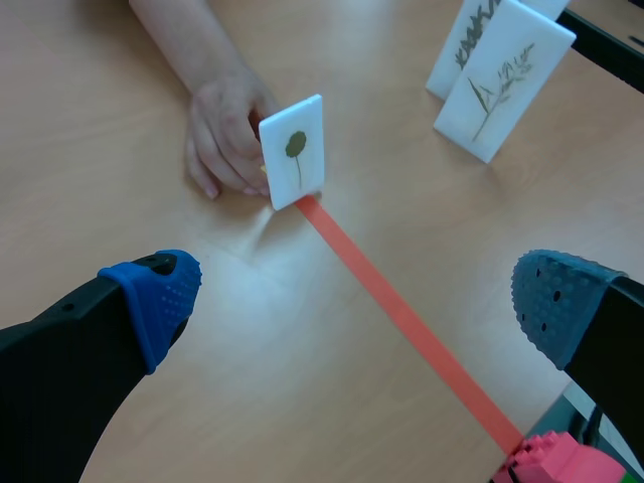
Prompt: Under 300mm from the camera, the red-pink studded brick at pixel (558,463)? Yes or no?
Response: Yes.

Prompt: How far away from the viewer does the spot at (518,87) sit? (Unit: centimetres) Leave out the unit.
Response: 37.1

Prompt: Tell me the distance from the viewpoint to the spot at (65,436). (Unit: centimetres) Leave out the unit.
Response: 7.0

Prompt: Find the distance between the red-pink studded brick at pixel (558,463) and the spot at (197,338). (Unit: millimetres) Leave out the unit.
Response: 238

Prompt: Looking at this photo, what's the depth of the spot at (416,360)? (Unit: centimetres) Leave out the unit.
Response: 29.1

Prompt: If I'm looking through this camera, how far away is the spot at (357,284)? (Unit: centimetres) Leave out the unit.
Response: 31.9

